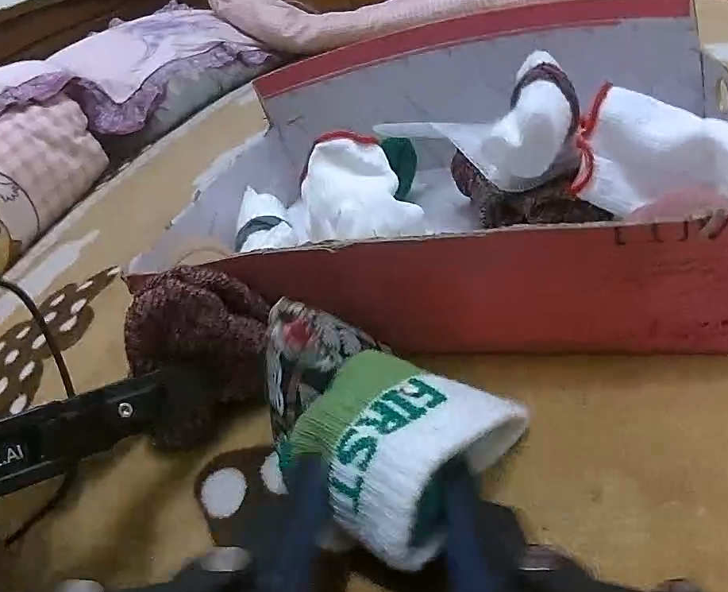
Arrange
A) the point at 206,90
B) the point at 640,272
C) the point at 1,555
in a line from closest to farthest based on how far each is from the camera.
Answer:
the point at 640,272, the point at 1,555, the point at 206,90

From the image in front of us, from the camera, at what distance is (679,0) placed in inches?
6.75

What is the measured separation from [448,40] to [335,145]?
0.325 feet

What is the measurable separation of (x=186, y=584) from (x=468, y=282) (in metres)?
0.108

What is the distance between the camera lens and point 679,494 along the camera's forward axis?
0.312ft

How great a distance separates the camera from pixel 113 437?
142mm

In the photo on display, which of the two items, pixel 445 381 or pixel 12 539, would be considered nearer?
pixel 445 381

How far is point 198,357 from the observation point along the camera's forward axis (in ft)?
0.541

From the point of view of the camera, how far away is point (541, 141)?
150mm

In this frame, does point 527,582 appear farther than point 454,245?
No

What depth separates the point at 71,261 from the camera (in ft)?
1.686

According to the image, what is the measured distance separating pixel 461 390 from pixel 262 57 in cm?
120.6

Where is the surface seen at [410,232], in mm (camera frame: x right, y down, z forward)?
(18, -25, 192)

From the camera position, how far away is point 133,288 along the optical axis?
0.216m

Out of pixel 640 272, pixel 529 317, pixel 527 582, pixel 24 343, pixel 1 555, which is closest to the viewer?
pixel 527 582

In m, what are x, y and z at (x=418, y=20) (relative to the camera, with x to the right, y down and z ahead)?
(0.108, -0.581, 0.907)

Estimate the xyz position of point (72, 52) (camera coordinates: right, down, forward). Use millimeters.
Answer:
(-673, -578, 882)

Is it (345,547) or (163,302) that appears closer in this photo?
(345,547)

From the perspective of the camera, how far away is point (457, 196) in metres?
0.256

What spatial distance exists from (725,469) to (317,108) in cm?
29.3

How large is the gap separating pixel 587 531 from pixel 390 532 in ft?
0.162

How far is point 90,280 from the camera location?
41.9 centimetres

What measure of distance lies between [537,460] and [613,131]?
12.5cm
